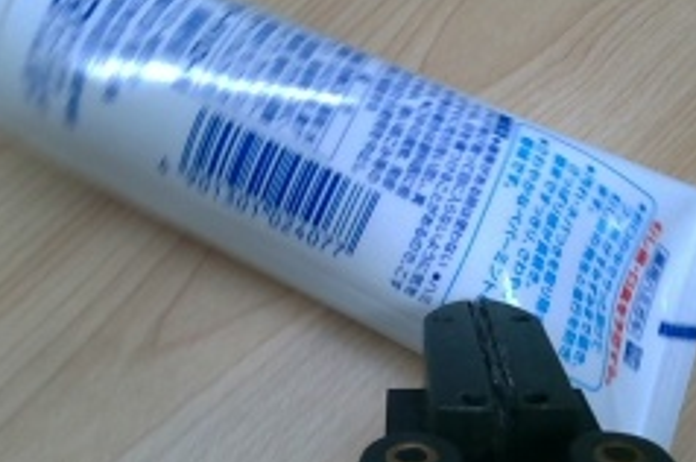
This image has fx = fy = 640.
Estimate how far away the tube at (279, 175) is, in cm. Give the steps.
Actual span ≈ 4.2 cm
Opposite edges: (245, 262), (333, 42)
Span in pixels = √((333 - 245)² + (262 - 42)²) = 237 px
Depth = focal length × actual span / span in pixels = 640 × 4.2 / 237 = 11.3 cm
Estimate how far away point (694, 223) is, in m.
0.12
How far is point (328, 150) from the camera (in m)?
0.10
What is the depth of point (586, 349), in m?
0.11
